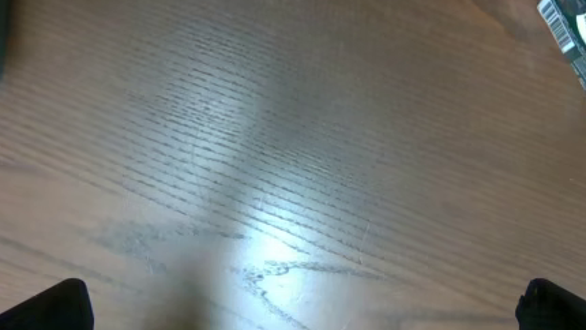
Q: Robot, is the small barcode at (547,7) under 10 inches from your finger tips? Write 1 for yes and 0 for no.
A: 1
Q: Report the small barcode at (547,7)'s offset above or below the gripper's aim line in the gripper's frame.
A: up by 1.5 inches
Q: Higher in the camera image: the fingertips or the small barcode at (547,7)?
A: the small barcode at (547,7)
